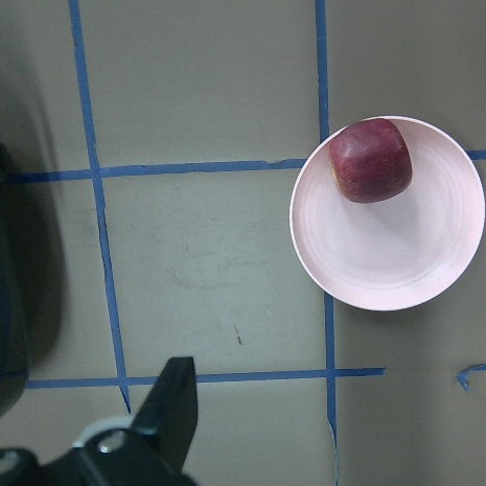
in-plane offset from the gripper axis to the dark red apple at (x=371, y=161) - right 39 millimeters / up 58 millimeters
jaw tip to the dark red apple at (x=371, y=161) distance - 298 millimeters
